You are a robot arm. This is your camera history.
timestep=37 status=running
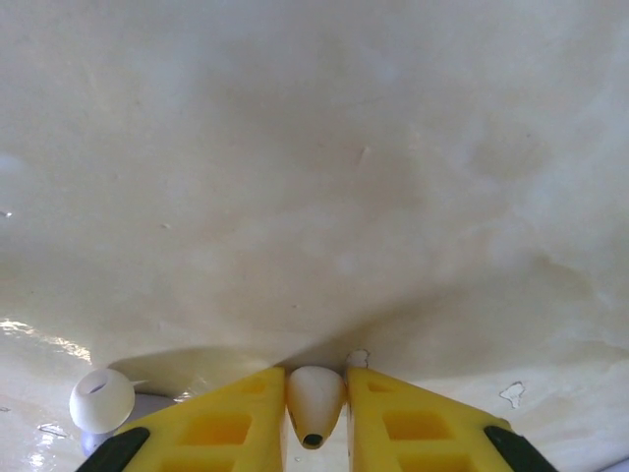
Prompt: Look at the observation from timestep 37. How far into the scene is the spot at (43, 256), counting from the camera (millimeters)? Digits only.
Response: 61

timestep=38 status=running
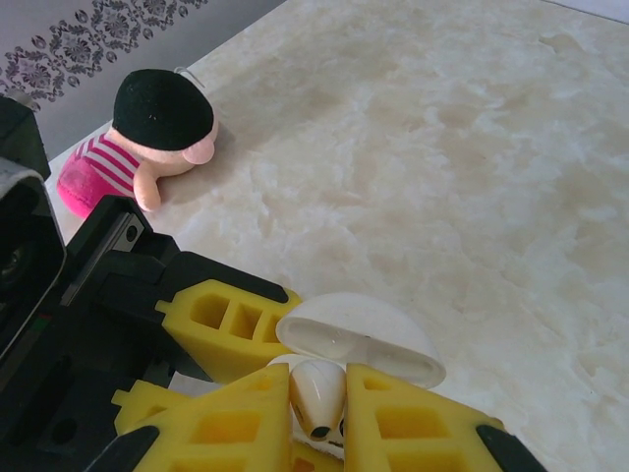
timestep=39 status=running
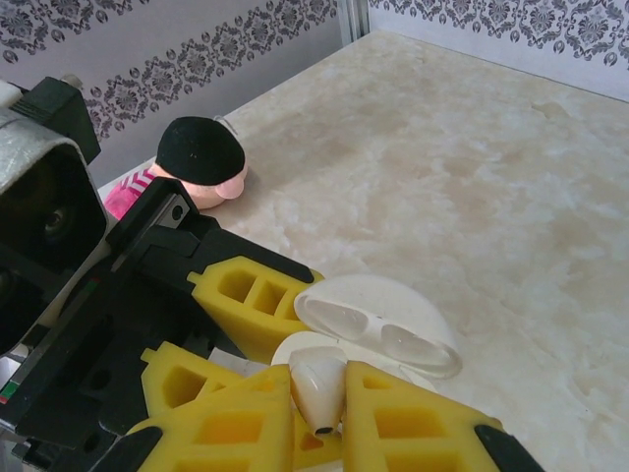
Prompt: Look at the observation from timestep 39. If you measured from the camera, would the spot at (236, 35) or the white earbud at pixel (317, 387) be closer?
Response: white earbud at pixel (317, 387)

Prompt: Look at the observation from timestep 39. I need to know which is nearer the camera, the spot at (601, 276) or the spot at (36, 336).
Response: spot at (36, 336)

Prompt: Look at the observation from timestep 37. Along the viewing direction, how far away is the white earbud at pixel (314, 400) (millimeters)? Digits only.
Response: 82

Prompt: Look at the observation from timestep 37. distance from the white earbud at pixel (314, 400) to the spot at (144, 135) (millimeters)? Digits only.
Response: 61

